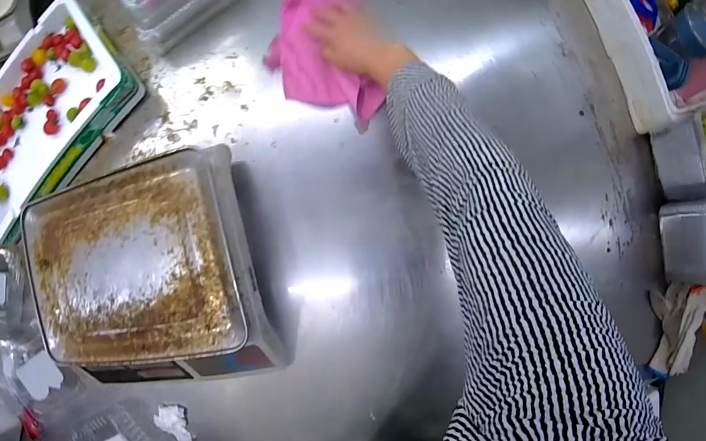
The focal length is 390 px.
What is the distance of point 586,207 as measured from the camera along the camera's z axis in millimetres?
516

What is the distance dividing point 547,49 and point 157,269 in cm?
65.0

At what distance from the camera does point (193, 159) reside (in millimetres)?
411

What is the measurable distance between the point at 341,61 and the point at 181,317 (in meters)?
0.38

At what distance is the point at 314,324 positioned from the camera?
51.0cm

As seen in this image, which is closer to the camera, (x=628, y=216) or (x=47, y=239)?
(x=47, y=239)

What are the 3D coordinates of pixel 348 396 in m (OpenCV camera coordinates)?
(-0.001, 0.252, 0.512)

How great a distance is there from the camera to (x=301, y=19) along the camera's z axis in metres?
0.51

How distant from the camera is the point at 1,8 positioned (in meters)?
0.44

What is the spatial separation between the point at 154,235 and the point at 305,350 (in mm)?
251

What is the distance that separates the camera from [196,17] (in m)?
0.53

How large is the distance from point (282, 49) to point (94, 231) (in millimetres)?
359

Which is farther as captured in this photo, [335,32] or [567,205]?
[567,205]

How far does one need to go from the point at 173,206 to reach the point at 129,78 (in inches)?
9.21

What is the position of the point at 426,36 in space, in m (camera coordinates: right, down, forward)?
(0.115, -0.271, 0.523)

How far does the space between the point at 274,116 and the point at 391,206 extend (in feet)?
0.68

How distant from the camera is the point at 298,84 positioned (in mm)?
503

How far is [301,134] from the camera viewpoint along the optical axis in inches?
20.61

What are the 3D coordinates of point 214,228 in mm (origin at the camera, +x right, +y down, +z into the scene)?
(-153, 10, 410)

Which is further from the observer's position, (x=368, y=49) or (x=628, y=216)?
(x=628, y=216)

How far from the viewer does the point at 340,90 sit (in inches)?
20.19
